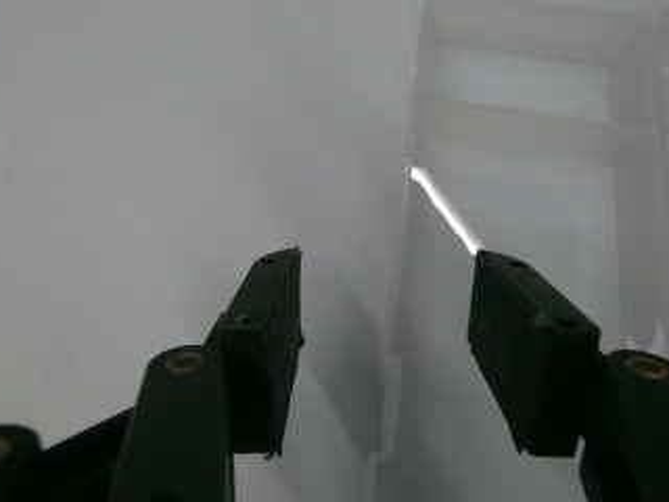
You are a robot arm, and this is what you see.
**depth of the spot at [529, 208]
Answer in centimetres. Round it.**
14 cm

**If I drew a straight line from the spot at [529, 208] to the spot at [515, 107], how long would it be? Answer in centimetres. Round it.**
4 cm

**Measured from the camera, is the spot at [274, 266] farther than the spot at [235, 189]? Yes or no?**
No

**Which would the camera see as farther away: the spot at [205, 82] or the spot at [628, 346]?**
The spot at [205, 82]

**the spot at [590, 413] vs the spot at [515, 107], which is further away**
The spot at [515, 107]

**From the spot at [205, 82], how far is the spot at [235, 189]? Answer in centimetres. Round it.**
4 cm

